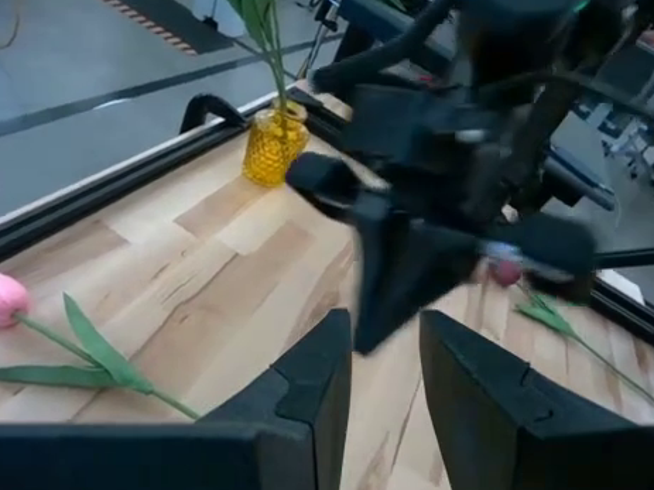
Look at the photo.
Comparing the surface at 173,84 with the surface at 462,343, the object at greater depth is the surface at 173,84.
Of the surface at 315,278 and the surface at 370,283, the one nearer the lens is the surface at 370,283.
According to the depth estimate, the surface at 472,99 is 24.6cm from the camera.
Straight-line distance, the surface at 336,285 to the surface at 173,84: 233.2cm.
